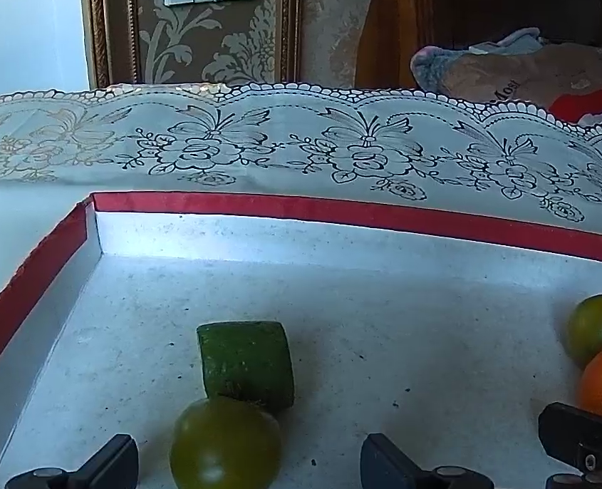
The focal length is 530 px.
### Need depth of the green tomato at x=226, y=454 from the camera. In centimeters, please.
roughly 13.6 centimeters

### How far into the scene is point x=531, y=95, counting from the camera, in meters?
roughly 0.929 meters

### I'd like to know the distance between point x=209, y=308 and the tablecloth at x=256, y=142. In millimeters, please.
roughly 193 millimeters

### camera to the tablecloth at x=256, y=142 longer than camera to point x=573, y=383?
yes

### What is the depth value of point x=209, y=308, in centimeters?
roughly 22.7 centimeters

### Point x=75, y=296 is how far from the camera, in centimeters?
roughly 22.2 centimeters

